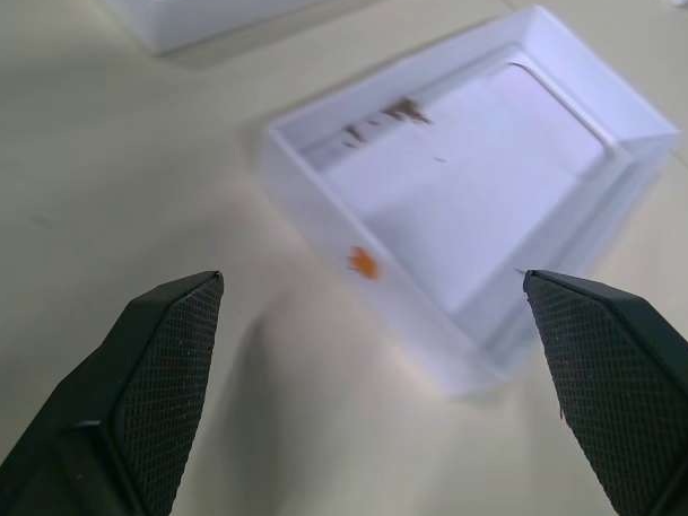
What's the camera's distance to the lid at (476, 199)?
It's 18.6 cm away.
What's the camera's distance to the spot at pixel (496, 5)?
It's 28.1 cm away.
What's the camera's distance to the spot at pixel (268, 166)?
It's 14.3 cm away.
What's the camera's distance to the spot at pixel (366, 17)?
It's 22.2 cm away.
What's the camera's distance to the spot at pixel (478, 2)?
It's 27.3 cm away.
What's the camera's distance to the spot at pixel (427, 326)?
It's 12.9 cm away.
